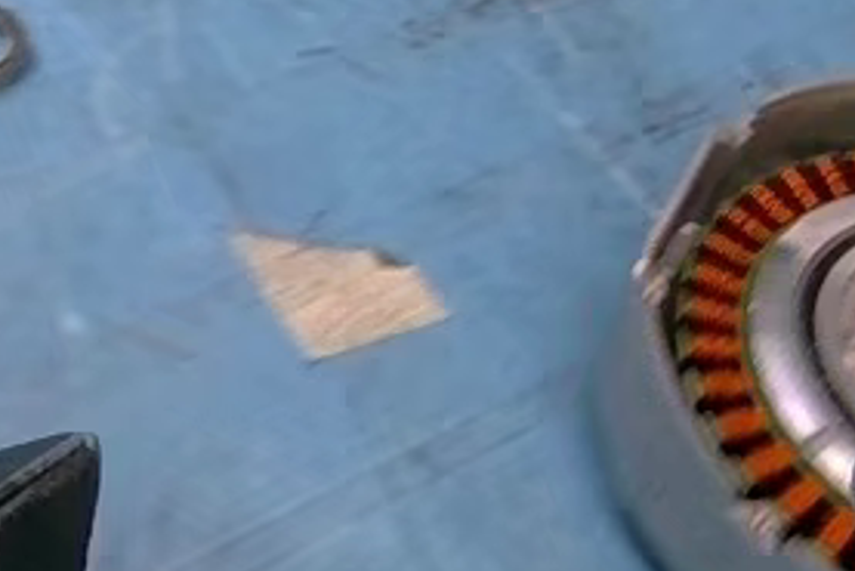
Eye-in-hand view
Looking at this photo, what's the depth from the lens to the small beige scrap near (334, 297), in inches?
It's about 8in away.
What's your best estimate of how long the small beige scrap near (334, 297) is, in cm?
My estimate is 3cm.
